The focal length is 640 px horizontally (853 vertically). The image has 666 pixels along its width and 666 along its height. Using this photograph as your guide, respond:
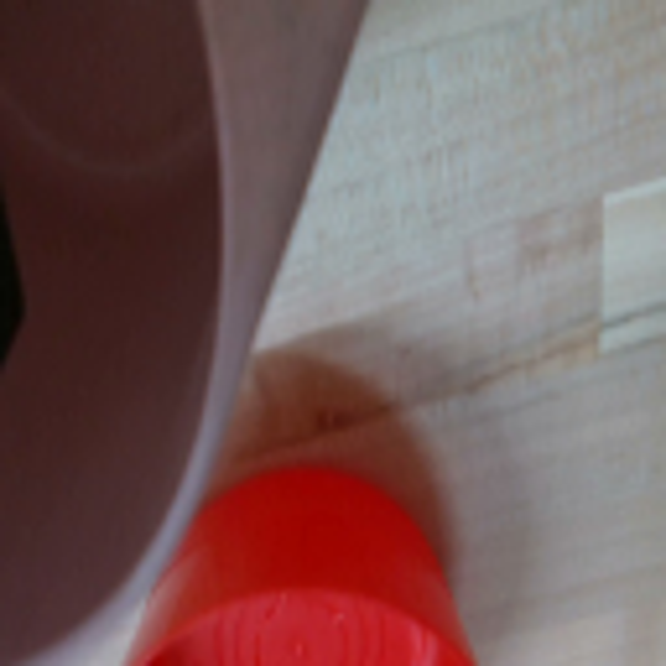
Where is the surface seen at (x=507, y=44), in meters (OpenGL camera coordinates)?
(0.037, 0.046, -0.139)

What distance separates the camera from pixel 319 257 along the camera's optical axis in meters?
0.155

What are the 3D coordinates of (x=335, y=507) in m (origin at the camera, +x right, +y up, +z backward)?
(0.000, -0.033, -0.159)

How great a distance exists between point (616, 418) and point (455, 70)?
84 mm

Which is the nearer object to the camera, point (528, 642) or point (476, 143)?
point (476, 143)

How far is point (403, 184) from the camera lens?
0.149 m

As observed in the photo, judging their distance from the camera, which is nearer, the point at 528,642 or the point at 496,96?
the point at 496,96

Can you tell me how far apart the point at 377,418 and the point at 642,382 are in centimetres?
6.9

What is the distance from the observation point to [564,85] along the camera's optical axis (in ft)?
0.467

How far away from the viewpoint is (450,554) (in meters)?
0.188

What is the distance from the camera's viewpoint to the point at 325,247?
0.154 m

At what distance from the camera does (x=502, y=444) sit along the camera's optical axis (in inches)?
6.91

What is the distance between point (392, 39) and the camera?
0.138 meters

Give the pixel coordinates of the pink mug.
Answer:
[117, 288]

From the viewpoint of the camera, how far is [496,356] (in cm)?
16.6

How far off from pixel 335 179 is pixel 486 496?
0.082 meters

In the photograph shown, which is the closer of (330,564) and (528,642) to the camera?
(330,564)

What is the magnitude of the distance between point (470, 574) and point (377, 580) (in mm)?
57
